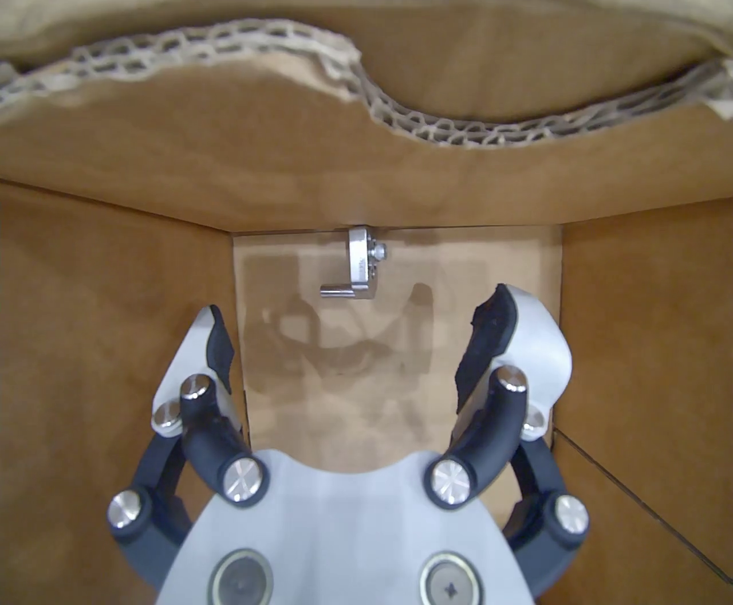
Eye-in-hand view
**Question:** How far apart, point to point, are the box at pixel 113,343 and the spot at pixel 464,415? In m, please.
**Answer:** 0.125 m.

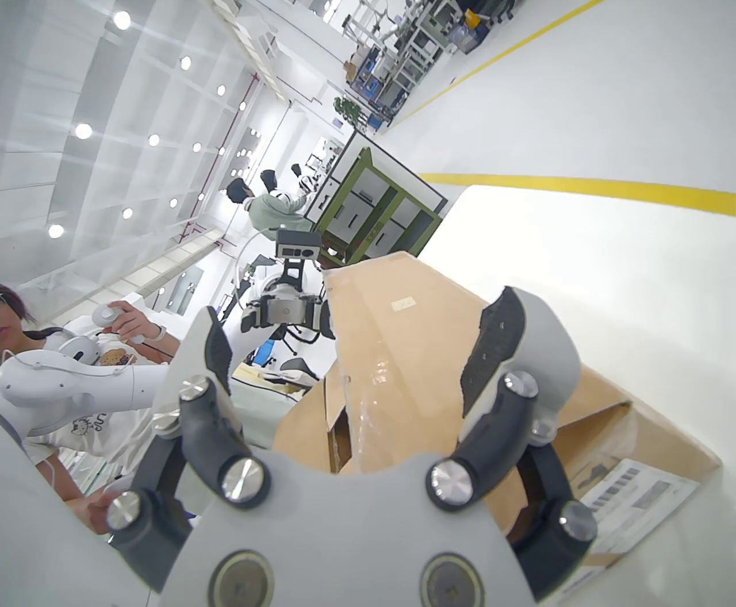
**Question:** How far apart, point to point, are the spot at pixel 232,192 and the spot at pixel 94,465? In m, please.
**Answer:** 2.357 m.

